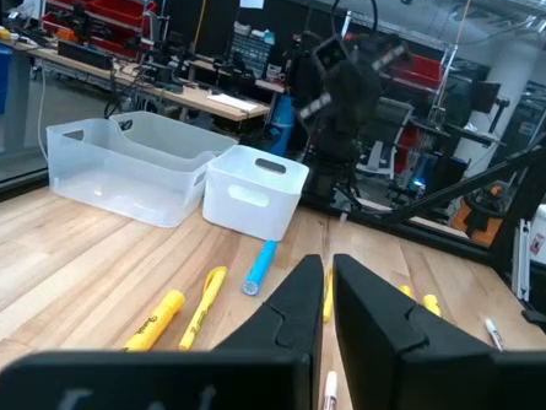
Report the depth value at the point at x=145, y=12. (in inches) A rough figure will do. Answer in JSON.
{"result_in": 152}
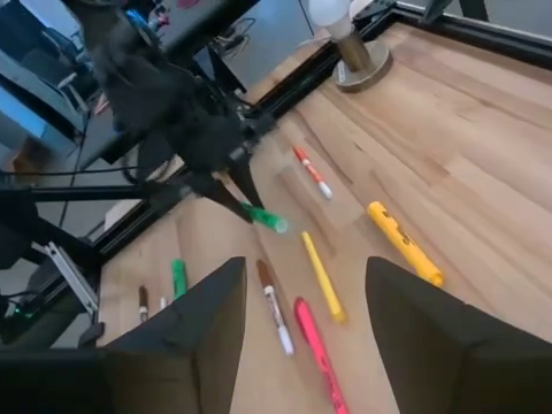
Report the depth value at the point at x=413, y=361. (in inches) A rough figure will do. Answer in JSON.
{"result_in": 3}
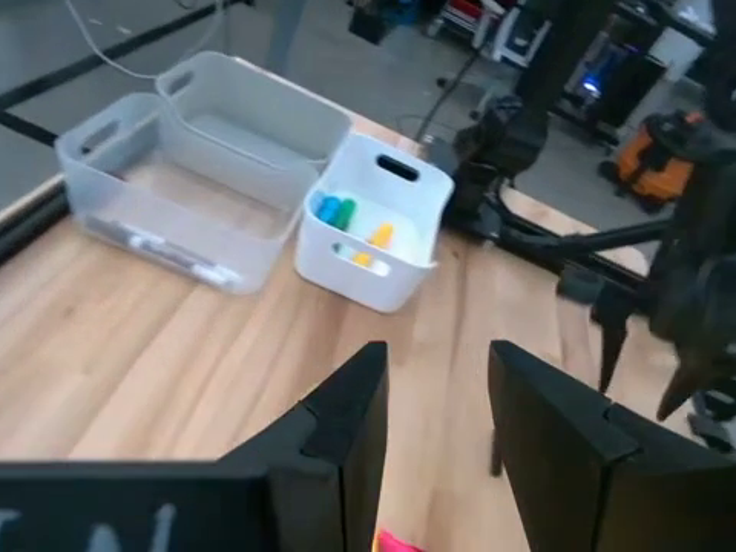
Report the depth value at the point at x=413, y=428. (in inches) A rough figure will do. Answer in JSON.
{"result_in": 17}
